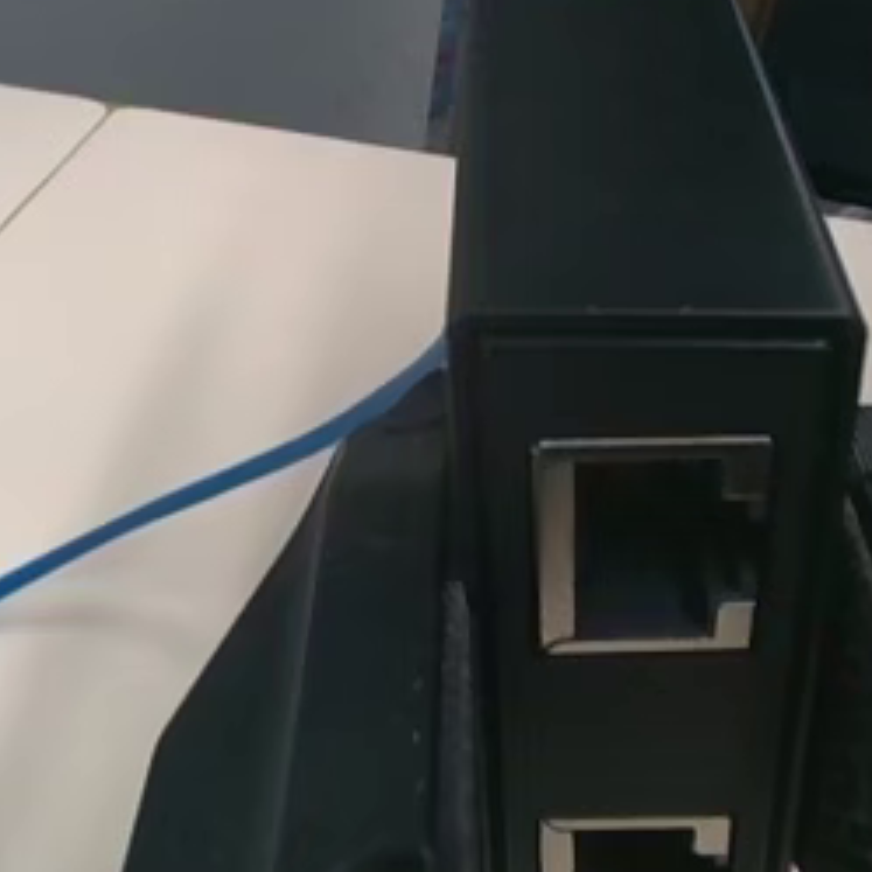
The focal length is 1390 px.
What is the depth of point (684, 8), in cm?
10.6
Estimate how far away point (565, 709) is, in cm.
7.9
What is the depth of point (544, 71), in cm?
9.7
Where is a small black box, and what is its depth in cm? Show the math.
Pixel: (656, 334)
Endpoints: (457, 492), (842, 492)
Size in pixels = 842 - 457 = 385 px
True size ≈ 2.0 cm
Depth = focal length · true size / size in pixels = 1390 · 2.0 / 385 = 7.2 cm
